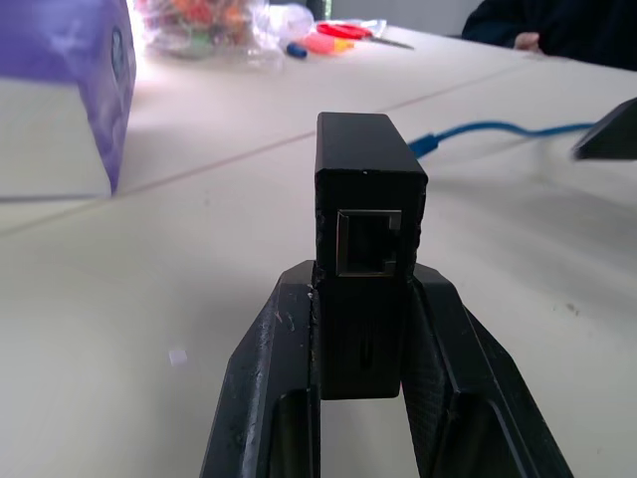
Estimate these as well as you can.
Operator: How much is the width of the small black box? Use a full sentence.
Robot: From the image, the width of the small black box is estimated at 0.019 m.
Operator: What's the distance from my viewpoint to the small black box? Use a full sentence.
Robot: The small black box appears at a camera distance of 0.074 m.
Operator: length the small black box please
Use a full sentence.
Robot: At full length, the small black box measures close to 0.066 m.
